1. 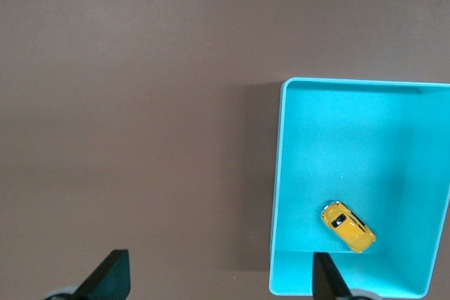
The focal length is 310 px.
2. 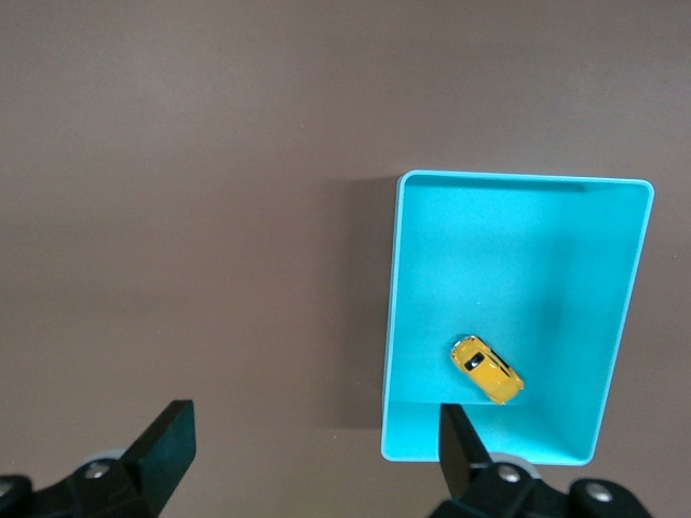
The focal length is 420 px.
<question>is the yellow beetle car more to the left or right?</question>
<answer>Right.</answer>
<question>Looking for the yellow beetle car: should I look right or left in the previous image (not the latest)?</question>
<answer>Right.</answer>
